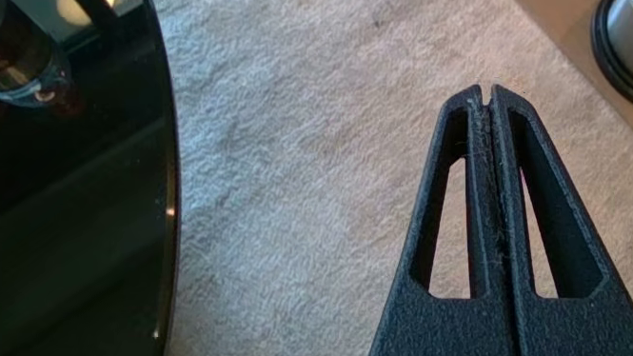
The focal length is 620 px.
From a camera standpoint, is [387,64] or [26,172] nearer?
[26,172]

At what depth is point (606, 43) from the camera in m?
0.795

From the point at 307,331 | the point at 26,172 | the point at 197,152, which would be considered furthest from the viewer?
the point at 197,152

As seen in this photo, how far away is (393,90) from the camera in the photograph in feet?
2.732

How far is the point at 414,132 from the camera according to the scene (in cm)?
80.9

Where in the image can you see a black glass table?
[14,169]

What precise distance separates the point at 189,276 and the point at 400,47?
1.309ft

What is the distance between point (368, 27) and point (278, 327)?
416 mm

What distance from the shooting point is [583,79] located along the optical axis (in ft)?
2.634

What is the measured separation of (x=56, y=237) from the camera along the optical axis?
35.0 cm

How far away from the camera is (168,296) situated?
327 mm

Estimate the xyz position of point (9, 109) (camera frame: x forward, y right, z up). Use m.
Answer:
(0.381, -0.167, 0.039)

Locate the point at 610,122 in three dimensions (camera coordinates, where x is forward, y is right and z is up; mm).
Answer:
(777, 389, 72)

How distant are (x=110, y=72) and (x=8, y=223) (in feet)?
0.310

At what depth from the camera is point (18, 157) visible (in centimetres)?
36.9

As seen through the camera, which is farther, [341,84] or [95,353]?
[341,84]

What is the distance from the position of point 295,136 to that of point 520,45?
33.2cm

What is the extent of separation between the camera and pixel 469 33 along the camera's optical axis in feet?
2.775
